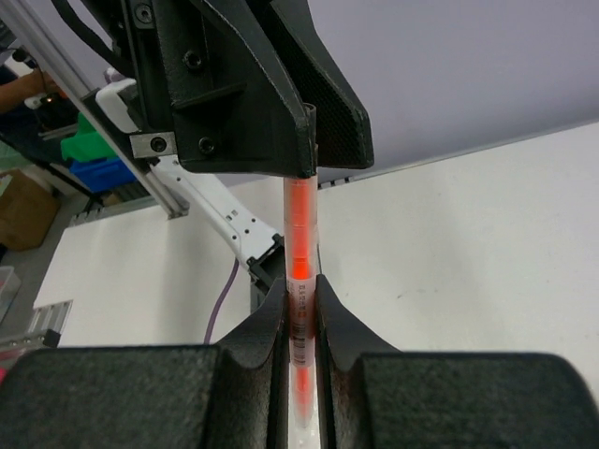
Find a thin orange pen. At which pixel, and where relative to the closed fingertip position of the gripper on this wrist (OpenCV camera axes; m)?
(298,235), offset (-0.001, -0.016, -0.036)

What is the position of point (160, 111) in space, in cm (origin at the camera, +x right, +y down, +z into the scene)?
(-5.7, -4.6, 14.2)

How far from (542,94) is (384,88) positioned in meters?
0.30

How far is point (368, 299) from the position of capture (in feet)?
1.89

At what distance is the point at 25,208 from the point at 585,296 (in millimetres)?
2543

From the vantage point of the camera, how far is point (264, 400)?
51 millimetres

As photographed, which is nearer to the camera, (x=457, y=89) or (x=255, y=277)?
(x=255, y=277)

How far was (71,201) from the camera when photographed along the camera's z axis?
90.67 inches

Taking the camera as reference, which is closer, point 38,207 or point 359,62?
point 359,62

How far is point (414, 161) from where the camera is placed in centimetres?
77.4

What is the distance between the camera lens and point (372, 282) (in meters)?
0.59

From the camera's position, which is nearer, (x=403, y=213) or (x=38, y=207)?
(x=403, y=213)

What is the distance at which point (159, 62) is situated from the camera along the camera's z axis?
13.5 cm

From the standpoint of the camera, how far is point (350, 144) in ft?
0.28

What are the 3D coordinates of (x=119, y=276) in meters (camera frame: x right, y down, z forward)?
(-0.373, 0.092, 0.728)

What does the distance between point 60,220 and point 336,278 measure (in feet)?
7.34

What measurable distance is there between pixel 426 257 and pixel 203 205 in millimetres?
355

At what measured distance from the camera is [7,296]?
1.90 m
